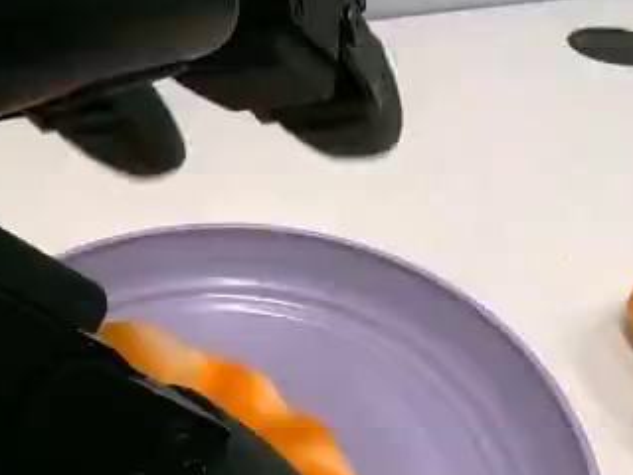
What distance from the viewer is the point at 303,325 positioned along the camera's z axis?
9.55 inches

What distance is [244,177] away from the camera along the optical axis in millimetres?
323

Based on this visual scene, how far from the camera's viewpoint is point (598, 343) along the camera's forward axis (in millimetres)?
254

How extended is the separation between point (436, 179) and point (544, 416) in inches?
5.46

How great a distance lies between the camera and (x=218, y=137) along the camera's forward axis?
344 mm

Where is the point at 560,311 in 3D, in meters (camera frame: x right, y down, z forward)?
(0.080, 0.025, 0.265)

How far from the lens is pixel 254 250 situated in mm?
249

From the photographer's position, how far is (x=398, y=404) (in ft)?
0.732

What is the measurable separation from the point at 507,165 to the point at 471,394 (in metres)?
0.137

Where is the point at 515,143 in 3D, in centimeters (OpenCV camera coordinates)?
(8.4, -4.0, 33.9)

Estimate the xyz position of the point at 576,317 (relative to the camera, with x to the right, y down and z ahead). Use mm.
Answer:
(84, 26, 262)

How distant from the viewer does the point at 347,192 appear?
31.6 centimetres

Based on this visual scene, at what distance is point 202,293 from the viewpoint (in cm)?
24.9

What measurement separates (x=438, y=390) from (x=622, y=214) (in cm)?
12.5

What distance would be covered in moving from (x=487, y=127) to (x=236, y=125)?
0.111 m

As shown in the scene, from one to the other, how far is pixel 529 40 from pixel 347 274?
22.1cm

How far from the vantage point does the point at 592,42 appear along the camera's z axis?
0.409m
